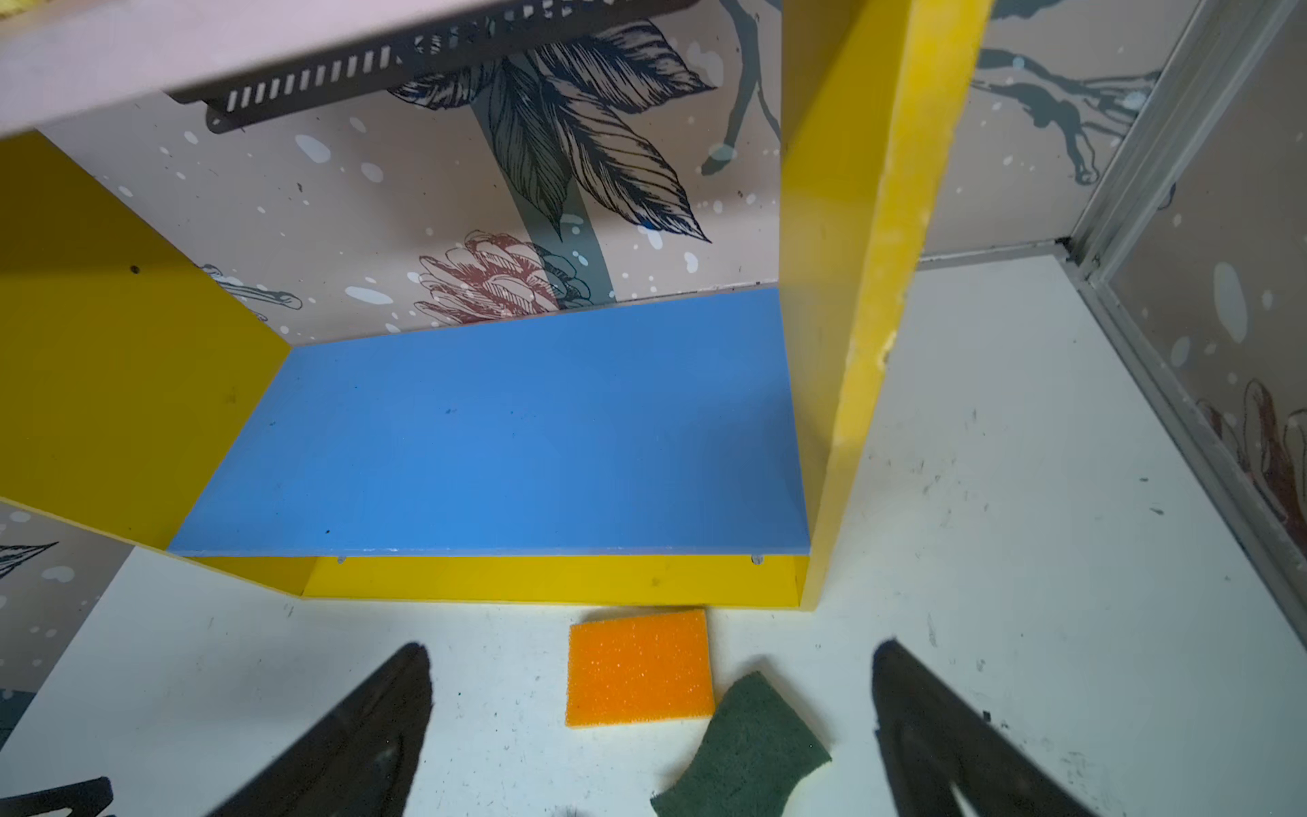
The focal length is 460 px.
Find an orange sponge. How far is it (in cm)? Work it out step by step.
Pixel: (637, 662)
Opposite edges: (568, 674), (708, 662)
Span in the image = √((708 − 568)² + (674 − 662)²) = 141 px
Actual span ≈ 11.2 cm
Depth = focal length × actual span ÷ span in the image = 460 × 11.2 ÷ 141 = 36.5 cm
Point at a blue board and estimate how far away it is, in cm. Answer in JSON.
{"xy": [596, 429], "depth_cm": 33.7}
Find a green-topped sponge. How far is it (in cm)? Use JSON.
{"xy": [760, 750], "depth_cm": 31.2}
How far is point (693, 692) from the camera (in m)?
0.343
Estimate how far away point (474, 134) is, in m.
0.504
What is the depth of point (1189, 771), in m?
0.281
